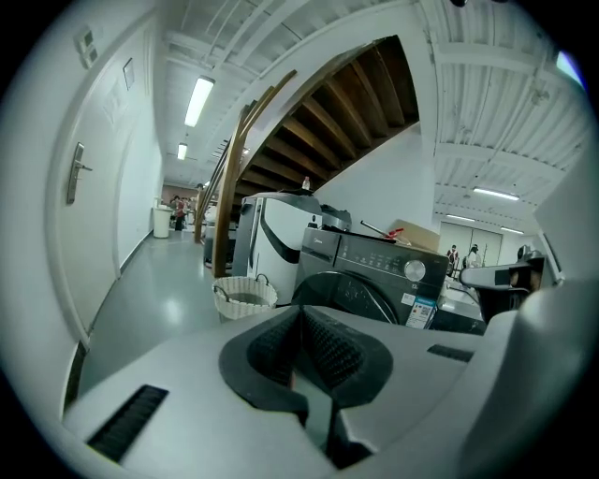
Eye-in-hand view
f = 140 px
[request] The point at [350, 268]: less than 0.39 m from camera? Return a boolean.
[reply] False
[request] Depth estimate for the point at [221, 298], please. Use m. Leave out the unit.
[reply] 0.701
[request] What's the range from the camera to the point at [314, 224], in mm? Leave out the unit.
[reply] 1144
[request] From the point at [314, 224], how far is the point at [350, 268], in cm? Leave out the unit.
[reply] 66.6
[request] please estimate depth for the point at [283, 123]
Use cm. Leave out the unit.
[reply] 115.7
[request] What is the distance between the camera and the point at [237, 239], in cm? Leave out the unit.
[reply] 129.1
